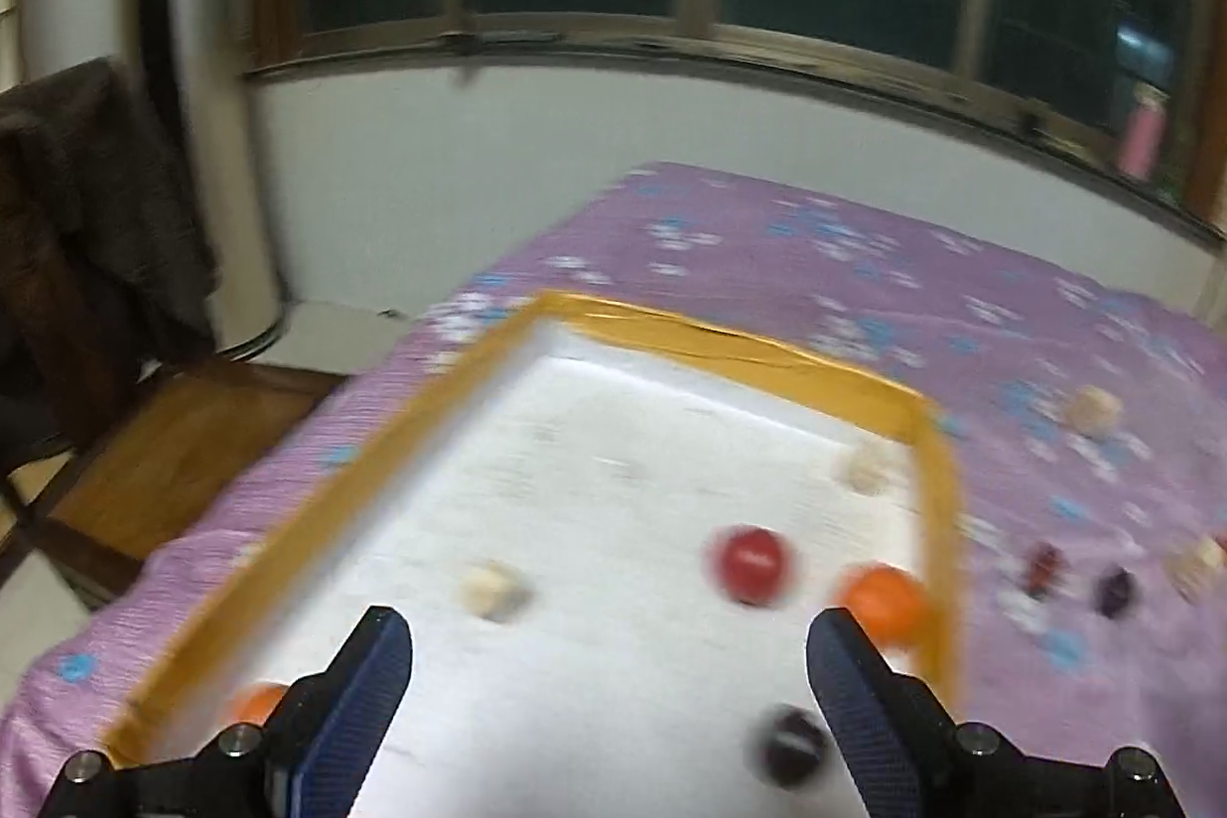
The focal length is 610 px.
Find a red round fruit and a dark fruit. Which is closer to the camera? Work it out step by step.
Red round fruit: at (752, 564), depth ≈ 21.7 cm
Dark fruit: at (790, 748), depth ≈ 16.7 cm
Compare the depths: 16.7 < 21.7
Answer: dark fruit
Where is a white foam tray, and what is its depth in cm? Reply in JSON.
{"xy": [716, 350], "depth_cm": 31.4}
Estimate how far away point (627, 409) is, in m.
0.314
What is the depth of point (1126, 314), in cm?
49.0
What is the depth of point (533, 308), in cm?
31.7
